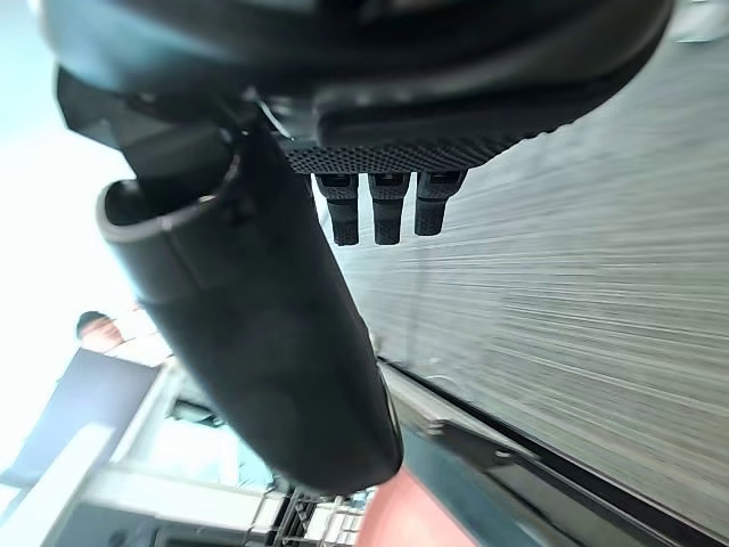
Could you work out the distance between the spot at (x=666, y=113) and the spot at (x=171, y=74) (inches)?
9.9 inches
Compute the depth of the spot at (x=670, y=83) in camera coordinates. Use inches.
7.5 inches
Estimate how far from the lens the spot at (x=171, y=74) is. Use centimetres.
4.6 centimetres
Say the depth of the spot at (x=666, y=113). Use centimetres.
19.1 centimetres
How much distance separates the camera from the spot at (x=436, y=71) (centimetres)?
4.9 centimetres
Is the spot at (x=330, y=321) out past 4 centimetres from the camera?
yes
